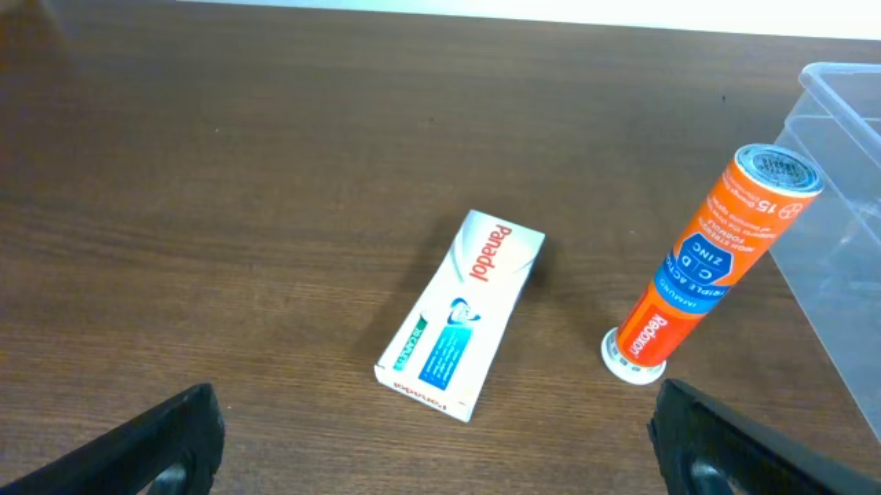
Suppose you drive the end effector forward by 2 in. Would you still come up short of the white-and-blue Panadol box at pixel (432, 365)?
yes
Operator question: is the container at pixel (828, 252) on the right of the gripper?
yes
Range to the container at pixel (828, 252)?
Depth: 10.2 in.
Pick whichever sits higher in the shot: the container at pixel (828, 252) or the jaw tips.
The container at pixel (828, 252) is higher in the shot.
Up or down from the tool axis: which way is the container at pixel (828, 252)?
For pointing at the container at pixel (828, 252), the required vertical shift in gripper coordinates is down.
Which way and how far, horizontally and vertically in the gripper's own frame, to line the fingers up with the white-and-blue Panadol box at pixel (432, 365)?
Move the gripper 0.1 in left and 2.9 in down.
